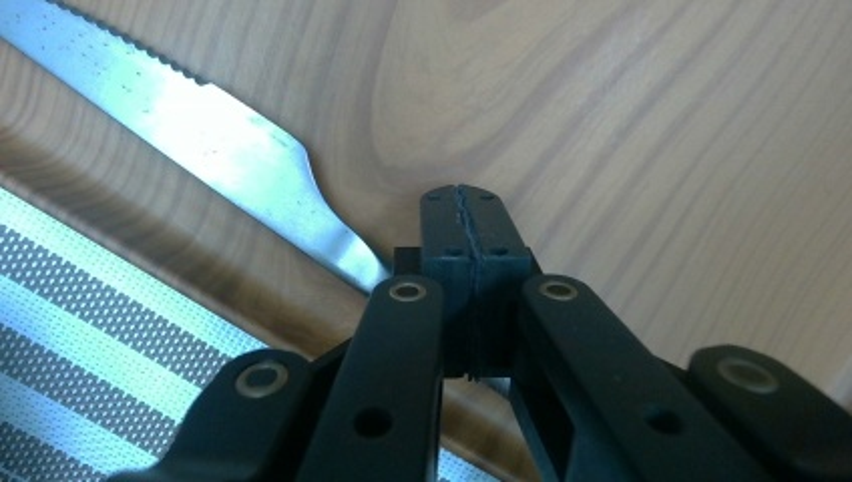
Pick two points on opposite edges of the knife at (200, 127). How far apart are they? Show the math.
Physical size ≈ 2.0 cm
Edge pixels: (177, 162), (225, 92)
Size in the image = √((225 - 177)² + (162 - 92)²) = 85 px
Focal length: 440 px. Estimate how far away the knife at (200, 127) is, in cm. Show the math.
Distance = focal length × physical size / size in the image = 440 × 2.0 / 85 = 10.4 cm
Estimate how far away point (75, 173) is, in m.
0.103
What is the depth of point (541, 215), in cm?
11.2
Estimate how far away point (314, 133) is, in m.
0.107
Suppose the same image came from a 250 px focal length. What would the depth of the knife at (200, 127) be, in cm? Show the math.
Distance = focal length × physical size / size in the image = 250 × 2.0 / 85 = 5.9 cm
